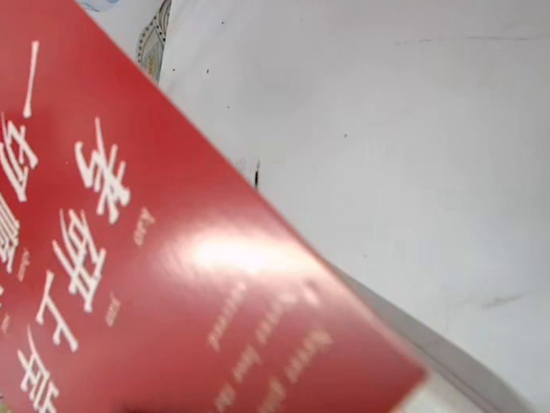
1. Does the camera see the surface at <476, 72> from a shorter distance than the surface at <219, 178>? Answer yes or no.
No
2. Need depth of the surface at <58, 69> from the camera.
88 millimeters
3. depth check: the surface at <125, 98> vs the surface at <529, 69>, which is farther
The surface at <529, 69>
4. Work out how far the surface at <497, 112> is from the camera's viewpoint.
171 millimeters
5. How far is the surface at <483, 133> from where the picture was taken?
174 millimeters
